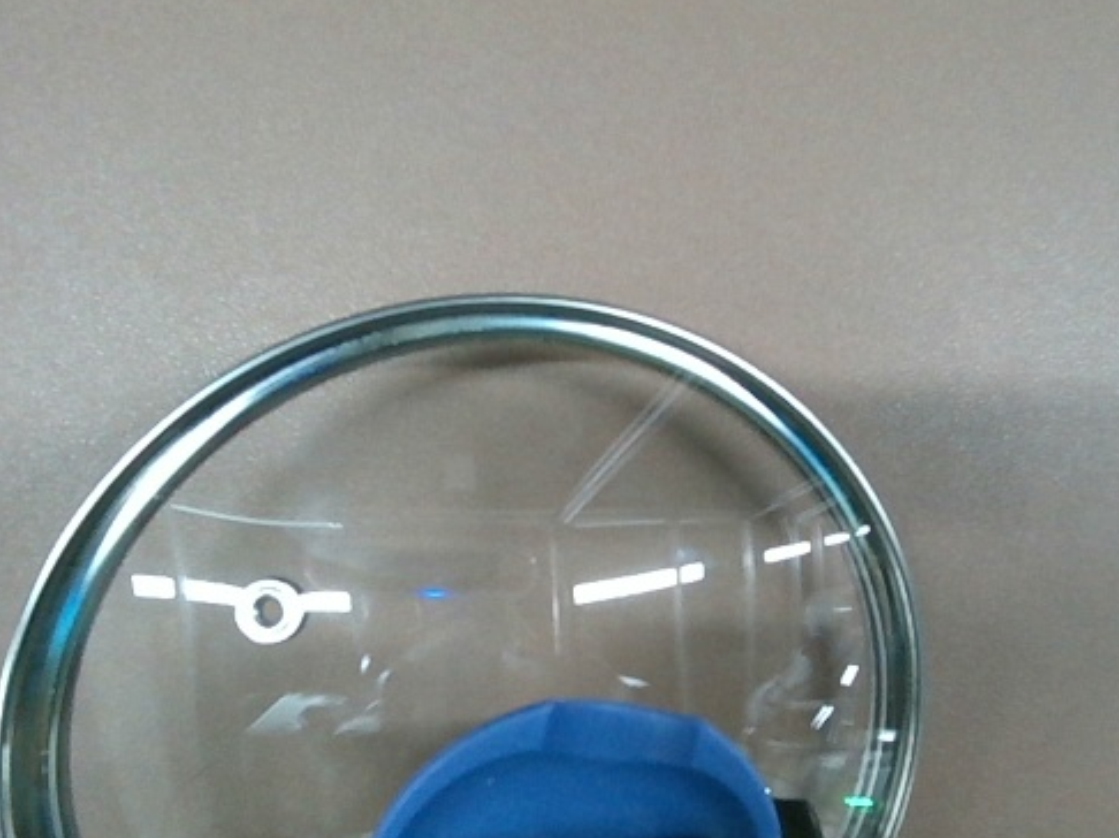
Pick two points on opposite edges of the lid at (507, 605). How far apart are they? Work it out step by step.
Real size ≈ 18.3 cm
Opposite edges: (14, 648), (904, 572)
Apparent size = sqrt((904 - 14)^2 + (648 - 572)^2) = 893 px
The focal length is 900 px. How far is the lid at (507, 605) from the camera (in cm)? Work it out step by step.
Depth = focal length * real size / apparent size = 900 * 18.3 / 893 = 18.4 cm
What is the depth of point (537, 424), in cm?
19.0
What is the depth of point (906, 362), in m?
0.204
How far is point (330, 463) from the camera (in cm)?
18.6
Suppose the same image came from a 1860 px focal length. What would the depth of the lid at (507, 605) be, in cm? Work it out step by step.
Depth = focal length * real size / apparent size = 1860 * 18.3 / 893 = 38.1 cm
